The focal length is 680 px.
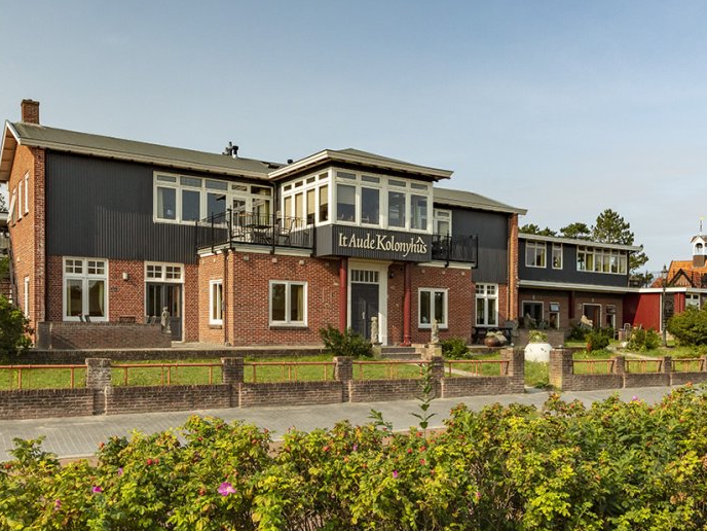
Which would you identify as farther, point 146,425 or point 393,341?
point 393,341

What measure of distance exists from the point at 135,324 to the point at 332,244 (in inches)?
283

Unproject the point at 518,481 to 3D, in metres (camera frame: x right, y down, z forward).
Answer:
(1.12, 1.46, 4.73)

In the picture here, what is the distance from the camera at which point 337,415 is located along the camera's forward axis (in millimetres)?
13927

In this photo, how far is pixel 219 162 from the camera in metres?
27.2

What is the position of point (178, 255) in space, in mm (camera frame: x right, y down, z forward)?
(-6513, -370, 25110)

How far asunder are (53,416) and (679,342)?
30420mm

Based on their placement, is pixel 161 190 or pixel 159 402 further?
pixel 161 190

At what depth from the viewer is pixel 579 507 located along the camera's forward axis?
479 centimetres

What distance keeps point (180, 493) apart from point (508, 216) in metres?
32.2

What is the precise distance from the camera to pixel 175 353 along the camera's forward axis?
790 inches

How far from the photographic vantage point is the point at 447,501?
4.25 meters

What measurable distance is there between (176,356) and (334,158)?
8859 millimetres

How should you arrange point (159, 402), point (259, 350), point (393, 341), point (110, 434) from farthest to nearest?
point (393, 341) → point (259, 350) → point (159, 402) → point (110, 434)

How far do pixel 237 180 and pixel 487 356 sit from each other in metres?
11.6

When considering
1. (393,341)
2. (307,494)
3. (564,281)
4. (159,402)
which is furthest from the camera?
(564,281)

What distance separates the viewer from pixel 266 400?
14.5 metres

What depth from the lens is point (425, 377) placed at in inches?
258

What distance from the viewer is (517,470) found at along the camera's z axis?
15.5 ft

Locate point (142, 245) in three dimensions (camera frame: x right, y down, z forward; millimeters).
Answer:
(-7634, -730, 24373)

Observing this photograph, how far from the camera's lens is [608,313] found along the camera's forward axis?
43145 millimetres

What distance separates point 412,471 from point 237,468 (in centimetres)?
109

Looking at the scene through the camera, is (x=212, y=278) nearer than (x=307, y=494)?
No
